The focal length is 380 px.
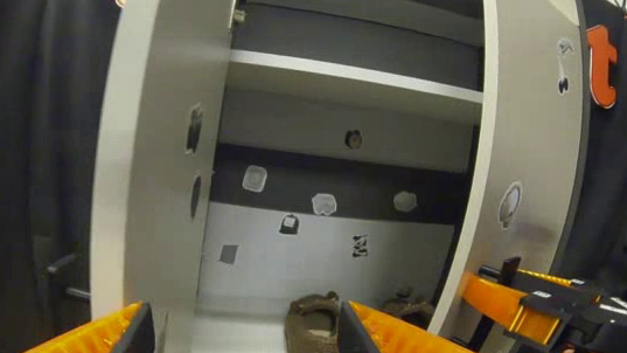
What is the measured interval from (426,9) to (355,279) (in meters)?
0.562

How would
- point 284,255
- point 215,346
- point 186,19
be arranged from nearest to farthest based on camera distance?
point 186,19, point 215,346, point 284,255

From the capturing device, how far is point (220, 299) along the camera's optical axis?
0.648 m

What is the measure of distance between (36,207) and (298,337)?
51.4 centimetres

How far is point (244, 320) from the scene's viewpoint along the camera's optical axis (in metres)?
0.593

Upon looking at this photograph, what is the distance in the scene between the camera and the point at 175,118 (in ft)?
0.565

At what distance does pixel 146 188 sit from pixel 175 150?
0.049m

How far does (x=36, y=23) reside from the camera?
0.479m

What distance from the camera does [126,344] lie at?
0.098 meters

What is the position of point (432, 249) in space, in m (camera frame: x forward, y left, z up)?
(0.734, -0.249, -0.172)

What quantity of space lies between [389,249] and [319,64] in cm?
46.1

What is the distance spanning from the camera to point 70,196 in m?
0.587

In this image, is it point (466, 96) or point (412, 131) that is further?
point (412, 131)

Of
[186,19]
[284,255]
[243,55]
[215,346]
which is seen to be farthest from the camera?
[284,255]

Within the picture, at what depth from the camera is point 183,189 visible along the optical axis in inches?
8.76

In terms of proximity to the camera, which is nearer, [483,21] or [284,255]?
[483,21]

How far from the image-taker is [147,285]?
0.524ft

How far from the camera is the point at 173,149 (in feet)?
0.587

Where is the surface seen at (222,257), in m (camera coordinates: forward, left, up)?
(0.664, 0.164, -0.174)

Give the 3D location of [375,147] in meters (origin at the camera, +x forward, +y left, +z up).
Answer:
(0.680, -0.115, 0.058)

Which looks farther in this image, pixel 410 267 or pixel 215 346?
pixel 410 267

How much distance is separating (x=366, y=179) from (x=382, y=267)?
205mm

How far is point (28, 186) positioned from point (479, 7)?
0.804m
